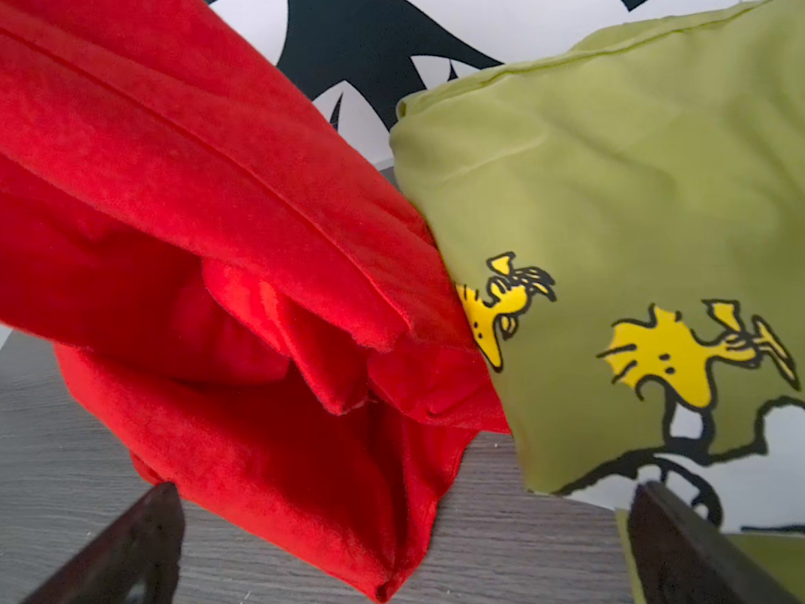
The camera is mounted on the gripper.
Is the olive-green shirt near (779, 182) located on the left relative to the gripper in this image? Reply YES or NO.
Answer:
NO
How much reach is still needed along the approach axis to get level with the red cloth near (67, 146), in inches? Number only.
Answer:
1.8
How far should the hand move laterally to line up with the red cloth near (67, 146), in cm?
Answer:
8.0 to the left
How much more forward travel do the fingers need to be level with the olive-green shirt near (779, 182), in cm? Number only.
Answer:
11.2
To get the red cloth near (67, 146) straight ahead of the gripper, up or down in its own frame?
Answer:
up
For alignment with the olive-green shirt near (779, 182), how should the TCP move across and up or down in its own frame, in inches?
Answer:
5.9 to the right; 0.9 up
